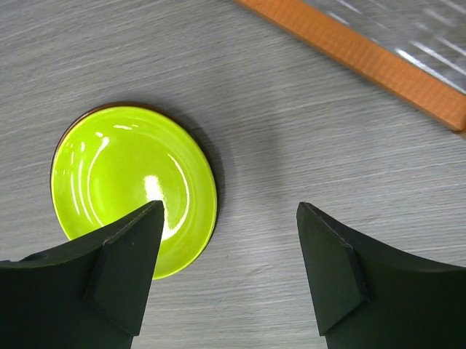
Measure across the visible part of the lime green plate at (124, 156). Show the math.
Actual size ≈ 14.8 cm
Opposite edges: (56, 148), (214, 223)
Size in pixels = sqrt((214 - 56)^2 + (223 - 148)^2) = 175 px
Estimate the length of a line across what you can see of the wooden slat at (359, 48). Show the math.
Actual size ≈ 2.1 cm
Opposite edges: (349, 67), (366, 39)
Size in pixels = sqrt((366 - 349)^2 + (67 - 39)^2) = 33 px
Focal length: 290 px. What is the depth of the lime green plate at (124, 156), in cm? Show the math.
Distance from the camera = focal length * actual size / size in pixels = 290 * 14.8 / 175 = 24.5 cm
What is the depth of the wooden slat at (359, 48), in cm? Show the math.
Distance from the camera = focal length * actual size / size in pixels = 290 * 2.1 / 33 = 18.5 cm
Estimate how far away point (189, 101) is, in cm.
24.1
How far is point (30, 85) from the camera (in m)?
0.264
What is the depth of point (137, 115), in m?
0.225
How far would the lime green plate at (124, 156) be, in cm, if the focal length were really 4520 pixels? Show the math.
Distance from the camera = focal length * actual size / size in pixels = 4520 * 14.8 / 175 = 382.3 cm
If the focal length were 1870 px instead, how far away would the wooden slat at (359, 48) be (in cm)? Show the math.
Distance from the camera = focal length * actual size / size in pixels = 1870 * 2.1 / 33 = 119.0 cm
